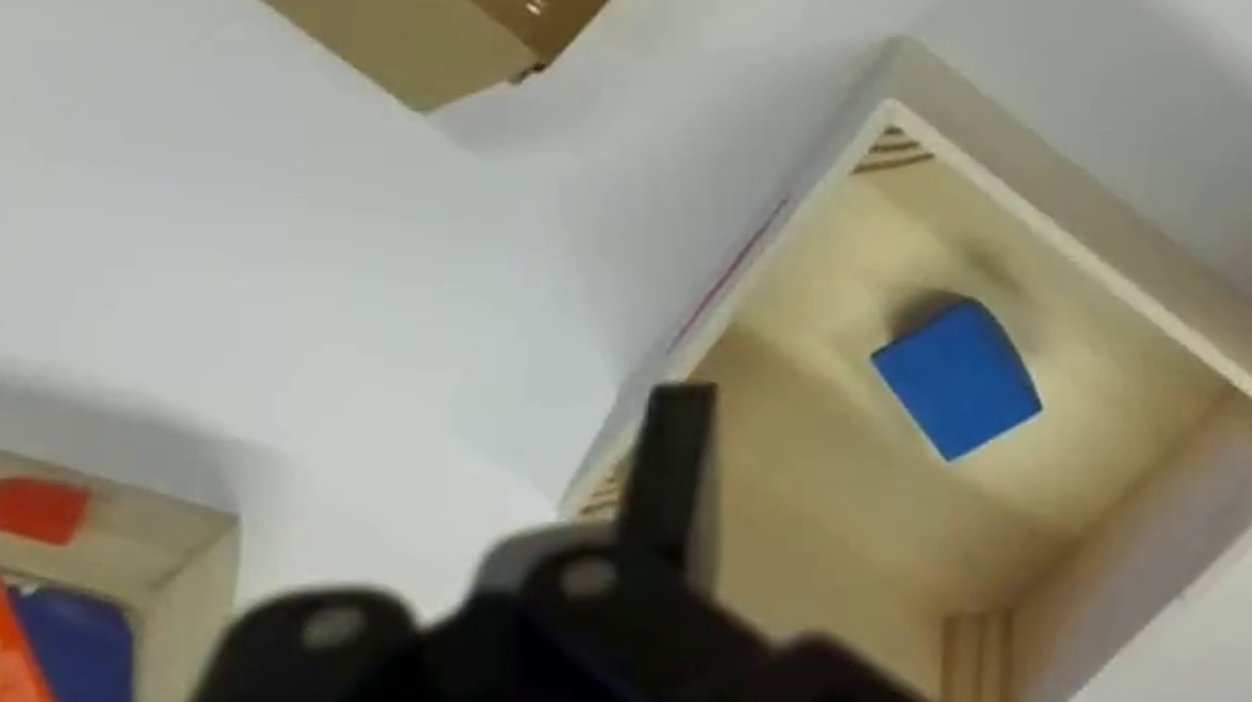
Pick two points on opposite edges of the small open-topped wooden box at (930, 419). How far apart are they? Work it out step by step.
True span ≈ 13.5 cm
Edge pixels: (732, 268), (1170, 603)
Apparent span = √((1170 − 732)² + (603 − 268)²) = 551 px
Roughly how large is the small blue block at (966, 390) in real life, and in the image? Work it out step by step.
True span ≈ 3.6 cm
Edge pixels: (923, 323), (995, 436)
Apparent span = √((995 − 923)² + (436 − 323)²) = 134 px
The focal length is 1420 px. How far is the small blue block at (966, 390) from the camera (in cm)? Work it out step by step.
Distance from the camera = focal length × true span / apparent span = 1420 × 3.6 / 134 = 38.1 cm
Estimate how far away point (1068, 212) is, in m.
0.324
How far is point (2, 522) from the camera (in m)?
0.402
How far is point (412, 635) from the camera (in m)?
0.109
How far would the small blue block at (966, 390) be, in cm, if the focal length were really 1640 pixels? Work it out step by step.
Distance from the camera = focal length × true span / apparent span = 1640 × 3.6 / 134 = 44.1 cm
